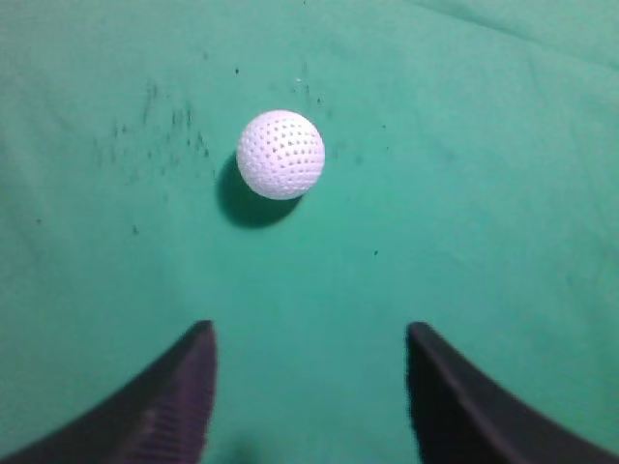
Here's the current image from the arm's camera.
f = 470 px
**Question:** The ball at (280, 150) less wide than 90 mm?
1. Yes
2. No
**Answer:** 1

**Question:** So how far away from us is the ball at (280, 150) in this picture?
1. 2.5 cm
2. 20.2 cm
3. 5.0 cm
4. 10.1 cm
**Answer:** 2

